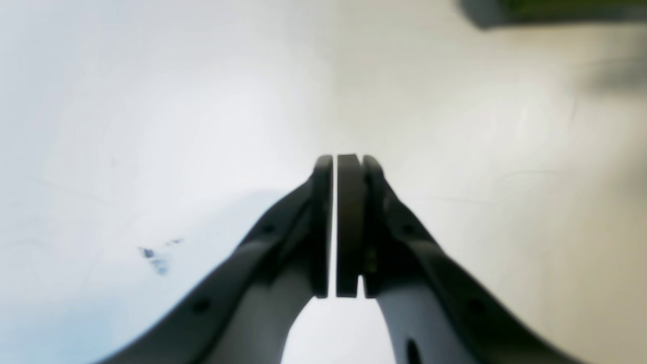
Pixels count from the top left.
<question>The surface at x=397, y=191 is how far from the surface at x=433, y=273 in centimetres? Round it.</question>
<answer>8 cm.</answer>
<question>I'd like the distance from the camera to the surface at x=390, y=360. (Unit: centimetres) Round it.</question>
<answer>14 cm.</answer>
<question>Need depth of the surface at x=499, y=250 from the camera. (Unit: centimetres) Round it.</question>
<answer>14 cm.</answer>
<question>Looking at this photo, what's the depth of the surface at x=149, y=149 in centimetres? Round it.</question>
<answer>15 cm.</answer>
<question>What depth would a depth sensor at the camera report for the surface at x=352, y=36 in centimetres? Round it.</question>
<answer>15 cm.</answer>
<question>Of the surface at x=290, y=109 and the surface at x=433, y=273, which one is farther from the camera?</question>
<answer>The surface at x=290, y=109.</answer>
<question>Distance of the surface at x=397, y=191 from the lens in centimetres? Round it.</question>
<answer>14 cm.</answer>
